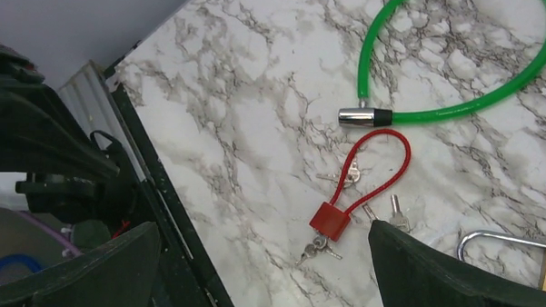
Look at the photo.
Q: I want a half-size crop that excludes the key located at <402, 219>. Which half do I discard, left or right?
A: Right.
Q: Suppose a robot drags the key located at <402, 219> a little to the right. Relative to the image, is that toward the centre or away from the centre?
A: Away from the centre.
